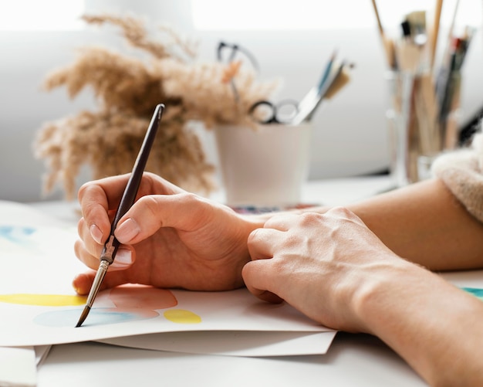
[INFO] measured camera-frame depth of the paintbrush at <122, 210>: 80.8 cm
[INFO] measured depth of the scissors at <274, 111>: 123.8 cm
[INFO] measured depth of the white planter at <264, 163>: 124.0 cm
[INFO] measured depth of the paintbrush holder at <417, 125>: 125.8 cm
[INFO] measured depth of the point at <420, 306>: 71.9 cm
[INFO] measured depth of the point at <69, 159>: 118.8 cm
